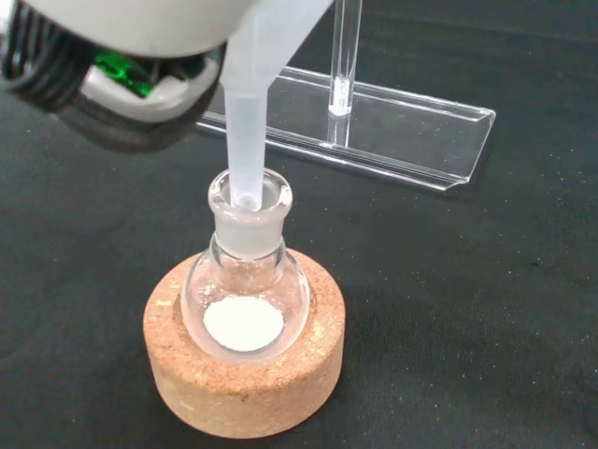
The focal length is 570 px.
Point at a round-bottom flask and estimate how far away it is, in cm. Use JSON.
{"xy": [246, 290], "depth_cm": 21.1}
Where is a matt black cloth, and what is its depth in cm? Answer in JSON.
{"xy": [468, 287], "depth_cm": 27.9}
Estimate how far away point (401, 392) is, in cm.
23.2
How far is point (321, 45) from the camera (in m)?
0.508
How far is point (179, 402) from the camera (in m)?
0.211
